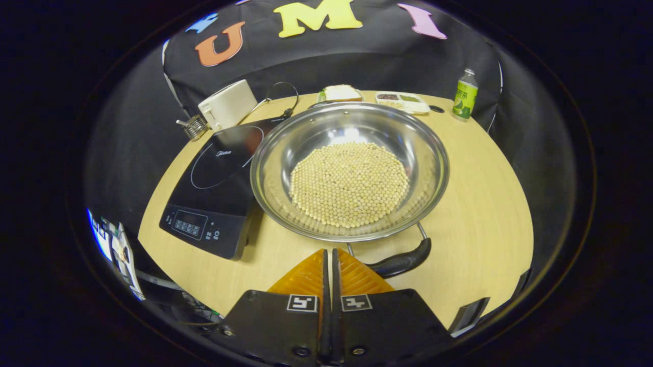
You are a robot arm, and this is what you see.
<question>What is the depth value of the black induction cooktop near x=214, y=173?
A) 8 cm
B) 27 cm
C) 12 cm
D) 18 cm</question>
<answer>B</answer>
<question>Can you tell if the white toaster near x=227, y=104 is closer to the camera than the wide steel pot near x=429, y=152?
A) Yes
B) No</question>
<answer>B</answer>
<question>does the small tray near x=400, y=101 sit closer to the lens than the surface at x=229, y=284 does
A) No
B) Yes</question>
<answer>A</answer>
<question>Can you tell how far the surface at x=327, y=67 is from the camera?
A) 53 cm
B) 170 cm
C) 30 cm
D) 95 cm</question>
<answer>A</answer>
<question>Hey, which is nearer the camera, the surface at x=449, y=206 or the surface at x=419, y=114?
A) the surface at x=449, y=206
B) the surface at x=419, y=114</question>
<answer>A</answer>
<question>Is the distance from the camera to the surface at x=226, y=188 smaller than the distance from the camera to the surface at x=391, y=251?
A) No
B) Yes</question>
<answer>A</answer>
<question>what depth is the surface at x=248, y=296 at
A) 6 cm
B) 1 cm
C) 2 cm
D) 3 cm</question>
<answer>A</answer>
